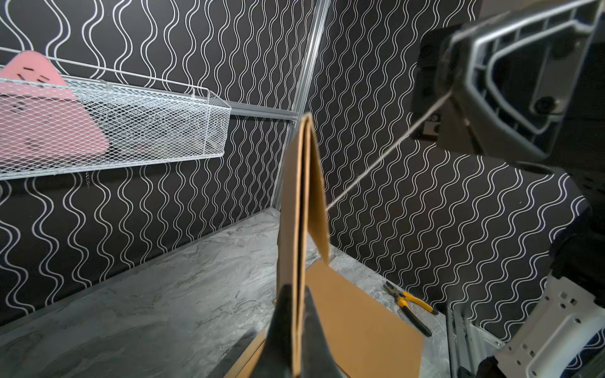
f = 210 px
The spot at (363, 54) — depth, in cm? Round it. About 73 cm from the camera.
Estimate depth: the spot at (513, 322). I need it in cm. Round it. Close to 60 cm.
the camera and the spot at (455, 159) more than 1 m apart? No
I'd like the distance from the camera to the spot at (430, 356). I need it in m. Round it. Close to 0.52 m.
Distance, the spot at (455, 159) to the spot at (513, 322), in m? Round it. About 0.46 m, straight-line.
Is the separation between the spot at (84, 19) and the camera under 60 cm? Yes
